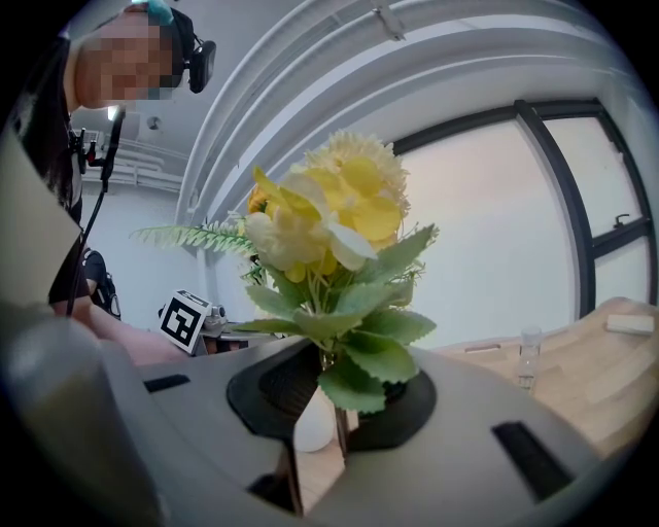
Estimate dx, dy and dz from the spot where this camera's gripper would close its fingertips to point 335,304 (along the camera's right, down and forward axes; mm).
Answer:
(9, -27, -16)

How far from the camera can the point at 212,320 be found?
0.20 metres

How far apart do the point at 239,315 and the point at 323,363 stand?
1.89m

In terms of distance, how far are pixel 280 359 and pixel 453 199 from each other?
37.63 inches

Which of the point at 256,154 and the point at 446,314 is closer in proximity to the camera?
the point at 446,314

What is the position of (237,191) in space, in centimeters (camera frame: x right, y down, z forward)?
(-89.4, -65.4, 127.4)

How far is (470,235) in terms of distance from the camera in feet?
2.02

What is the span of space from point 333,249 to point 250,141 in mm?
1138

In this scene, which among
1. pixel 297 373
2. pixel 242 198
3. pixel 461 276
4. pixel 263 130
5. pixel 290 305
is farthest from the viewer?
pixel 242 198

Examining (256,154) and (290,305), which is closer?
(290,305)

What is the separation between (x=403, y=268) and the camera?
86 millimetres

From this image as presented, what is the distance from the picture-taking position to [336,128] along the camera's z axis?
0.68 m

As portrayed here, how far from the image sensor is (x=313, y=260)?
3.57 inches

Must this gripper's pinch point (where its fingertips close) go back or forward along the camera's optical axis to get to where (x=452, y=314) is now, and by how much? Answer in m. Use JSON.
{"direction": "forward", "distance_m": 0.554}

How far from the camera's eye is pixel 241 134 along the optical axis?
710 millimetres

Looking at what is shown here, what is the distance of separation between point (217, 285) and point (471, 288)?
265.0 centimetres

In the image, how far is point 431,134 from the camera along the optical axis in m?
0.63

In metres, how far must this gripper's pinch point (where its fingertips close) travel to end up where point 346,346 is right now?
0.03

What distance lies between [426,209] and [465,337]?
71.0 cm

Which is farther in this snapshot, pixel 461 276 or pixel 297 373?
pixel 461 276

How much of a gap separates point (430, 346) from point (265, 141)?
1.62 m

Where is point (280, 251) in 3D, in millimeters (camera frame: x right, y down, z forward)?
(-30, -5, 89)

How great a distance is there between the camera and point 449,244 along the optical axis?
678mm

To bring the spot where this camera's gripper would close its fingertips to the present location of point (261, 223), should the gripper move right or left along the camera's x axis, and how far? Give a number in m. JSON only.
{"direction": "left", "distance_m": 0.037}

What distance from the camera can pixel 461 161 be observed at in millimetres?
604

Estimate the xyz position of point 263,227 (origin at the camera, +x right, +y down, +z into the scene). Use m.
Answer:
(-0.042, -0.020, 0.090)

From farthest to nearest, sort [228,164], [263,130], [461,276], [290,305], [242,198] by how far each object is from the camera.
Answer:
[242,198], [228,164], [263,130], [461,276], [290,305]
